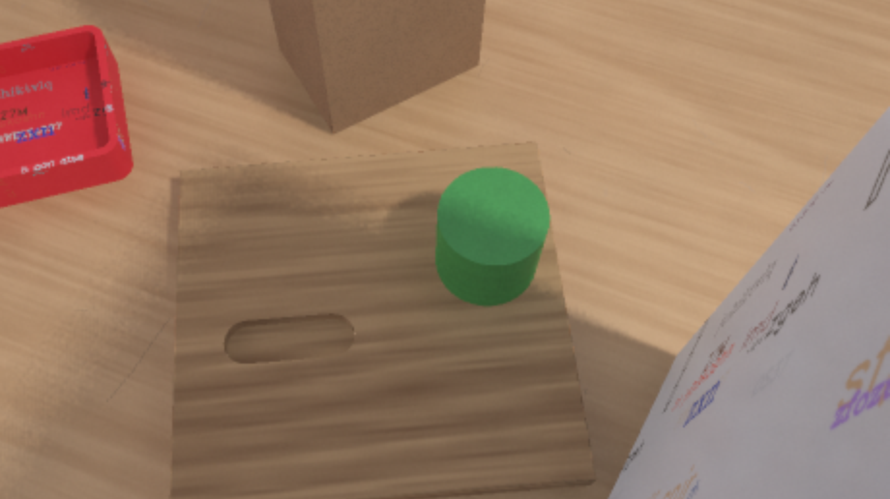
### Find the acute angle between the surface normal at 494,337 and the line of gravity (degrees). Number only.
0

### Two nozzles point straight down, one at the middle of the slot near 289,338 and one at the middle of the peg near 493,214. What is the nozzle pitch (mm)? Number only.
68

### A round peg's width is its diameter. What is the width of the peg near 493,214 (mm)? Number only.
33

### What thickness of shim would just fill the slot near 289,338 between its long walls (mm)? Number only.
14

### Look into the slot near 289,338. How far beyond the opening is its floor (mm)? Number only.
5

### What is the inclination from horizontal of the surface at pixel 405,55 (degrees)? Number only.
90

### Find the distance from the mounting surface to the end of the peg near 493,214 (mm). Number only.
30

